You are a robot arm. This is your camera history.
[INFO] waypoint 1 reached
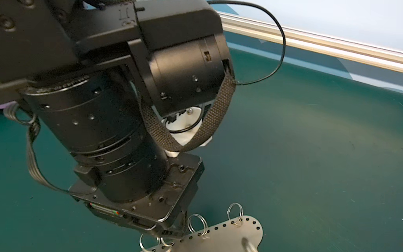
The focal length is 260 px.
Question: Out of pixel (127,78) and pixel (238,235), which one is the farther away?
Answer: pixel (238,235)

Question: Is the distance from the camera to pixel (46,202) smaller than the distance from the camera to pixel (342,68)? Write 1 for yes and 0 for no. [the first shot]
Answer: 1

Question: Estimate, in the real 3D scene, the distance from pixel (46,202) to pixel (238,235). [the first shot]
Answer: approximately 25.3 centimeters

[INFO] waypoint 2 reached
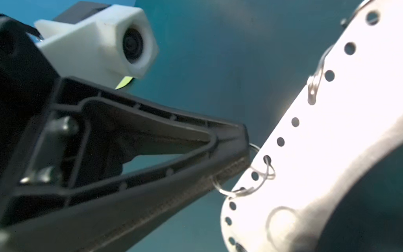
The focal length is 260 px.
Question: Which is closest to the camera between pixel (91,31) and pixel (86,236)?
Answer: pixel (86,236)

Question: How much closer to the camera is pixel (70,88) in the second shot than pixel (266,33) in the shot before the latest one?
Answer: 45.0 centimeters

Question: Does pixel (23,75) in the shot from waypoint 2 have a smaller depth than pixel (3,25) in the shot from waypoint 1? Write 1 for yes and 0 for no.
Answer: 1

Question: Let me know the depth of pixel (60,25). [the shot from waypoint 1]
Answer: approximately 15.3 centimeters

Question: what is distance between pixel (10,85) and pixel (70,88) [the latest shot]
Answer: approximately 2.0 centimeters

